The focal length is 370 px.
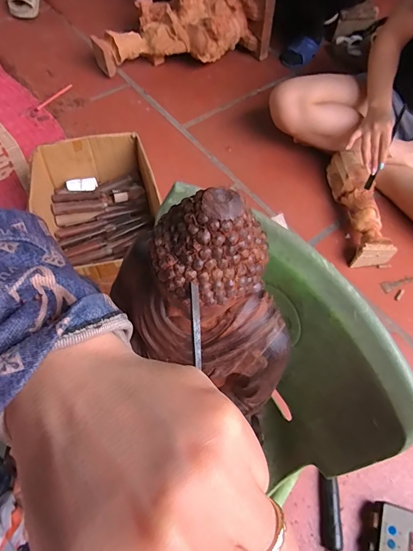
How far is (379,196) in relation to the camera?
945 millimetres

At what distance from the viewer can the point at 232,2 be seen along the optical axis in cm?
107.8

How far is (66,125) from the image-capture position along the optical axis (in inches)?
40.66

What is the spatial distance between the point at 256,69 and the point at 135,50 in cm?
39.1

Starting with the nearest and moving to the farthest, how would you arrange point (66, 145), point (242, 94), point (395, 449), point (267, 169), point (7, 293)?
point (7, 293) → point (395, 449) → point (66, 145) → point (267, 169) → point (242, 94)

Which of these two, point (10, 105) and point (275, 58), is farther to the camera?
point (275, 58)

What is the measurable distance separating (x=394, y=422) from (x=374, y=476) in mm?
472

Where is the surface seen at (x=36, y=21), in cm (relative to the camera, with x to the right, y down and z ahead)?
(-55.9, -83.4, 121.5)

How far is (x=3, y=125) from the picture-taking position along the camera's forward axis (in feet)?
3.19

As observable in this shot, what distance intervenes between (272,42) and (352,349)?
48.02 inches

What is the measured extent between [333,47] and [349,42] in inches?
2.09

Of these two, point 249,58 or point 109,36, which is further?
point 249,58

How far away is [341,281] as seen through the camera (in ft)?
0.94

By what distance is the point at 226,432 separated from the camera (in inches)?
4.18

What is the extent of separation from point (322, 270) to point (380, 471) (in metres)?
0.54

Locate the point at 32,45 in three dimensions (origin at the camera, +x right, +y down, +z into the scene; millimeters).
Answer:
(-537, -711, 1146)

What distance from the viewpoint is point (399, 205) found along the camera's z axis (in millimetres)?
896

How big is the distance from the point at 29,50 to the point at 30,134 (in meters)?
0.36

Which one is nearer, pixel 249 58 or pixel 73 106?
pixel 73 106

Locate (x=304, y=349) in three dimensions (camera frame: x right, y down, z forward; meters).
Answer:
(0.088, 0.066, 0.330)

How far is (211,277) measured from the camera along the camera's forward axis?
151 mm

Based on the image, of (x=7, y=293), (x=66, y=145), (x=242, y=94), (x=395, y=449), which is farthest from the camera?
(x=242, y=94)

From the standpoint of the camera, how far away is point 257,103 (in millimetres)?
1097
